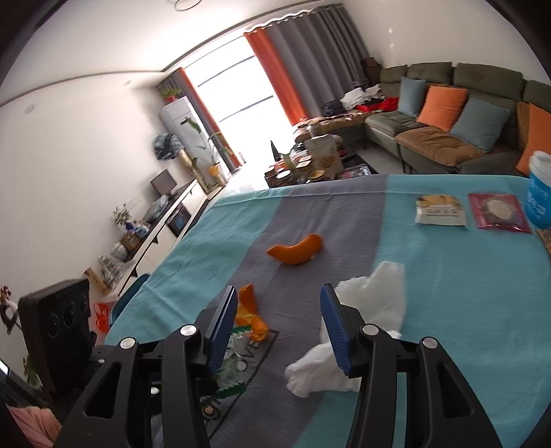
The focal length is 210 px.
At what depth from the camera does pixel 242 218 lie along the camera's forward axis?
35.6 centimetres

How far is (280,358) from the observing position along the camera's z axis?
151mm

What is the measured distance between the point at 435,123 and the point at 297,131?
1.625m

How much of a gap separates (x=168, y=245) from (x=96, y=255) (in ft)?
2.631

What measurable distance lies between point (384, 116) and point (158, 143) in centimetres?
297.6

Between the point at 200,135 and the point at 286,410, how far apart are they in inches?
141.51

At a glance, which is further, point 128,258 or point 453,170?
point 128,258

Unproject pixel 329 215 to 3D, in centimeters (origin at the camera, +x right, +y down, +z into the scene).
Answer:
(6.5, -2.8, 26.0)

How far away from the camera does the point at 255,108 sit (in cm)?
326.2

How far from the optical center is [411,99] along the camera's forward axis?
1.333 meters

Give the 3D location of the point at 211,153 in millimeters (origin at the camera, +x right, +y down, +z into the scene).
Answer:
(-1081, -1385, 3174)

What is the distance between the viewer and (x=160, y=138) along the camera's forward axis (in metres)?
2.594

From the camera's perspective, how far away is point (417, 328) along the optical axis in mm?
118

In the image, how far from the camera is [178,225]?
7.304 ft

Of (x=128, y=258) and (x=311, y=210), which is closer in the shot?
(x=311, y=210)

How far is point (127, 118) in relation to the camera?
2059 mm

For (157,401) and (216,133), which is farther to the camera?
(216,133)

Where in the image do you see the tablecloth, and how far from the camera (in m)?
[448,276], 0.131 m
